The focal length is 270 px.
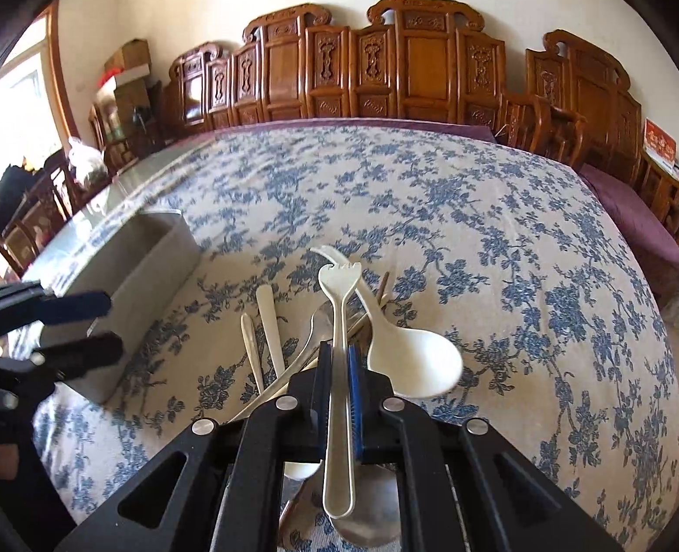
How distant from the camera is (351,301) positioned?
0.205 meters

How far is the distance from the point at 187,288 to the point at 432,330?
0.227m

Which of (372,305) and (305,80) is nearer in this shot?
(372,305)

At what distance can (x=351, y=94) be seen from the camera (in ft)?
3.425

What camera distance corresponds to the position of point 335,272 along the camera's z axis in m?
0.156

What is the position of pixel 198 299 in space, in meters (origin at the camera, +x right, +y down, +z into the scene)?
(-0.132, 0.021, 0.226)

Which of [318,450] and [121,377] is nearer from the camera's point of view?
[318,450]

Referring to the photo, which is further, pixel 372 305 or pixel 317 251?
pixel 317 251

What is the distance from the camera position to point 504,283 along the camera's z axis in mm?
205

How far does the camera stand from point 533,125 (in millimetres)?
504

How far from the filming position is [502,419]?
0.424ft

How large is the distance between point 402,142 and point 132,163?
5.540 feet

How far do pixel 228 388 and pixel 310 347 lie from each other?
0.066 metres

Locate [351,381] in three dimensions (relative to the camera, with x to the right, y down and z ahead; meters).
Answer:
(0.004, 0.039, 0.094)

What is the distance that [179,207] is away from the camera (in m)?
0.375

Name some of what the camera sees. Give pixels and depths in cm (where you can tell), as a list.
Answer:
- big white ladle-style spoon (411, 362): 15.4 cm
- white plastic fork (339, 362)

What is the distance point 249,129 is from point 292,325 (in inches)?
53.03

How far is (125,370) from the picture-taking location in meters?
0.174
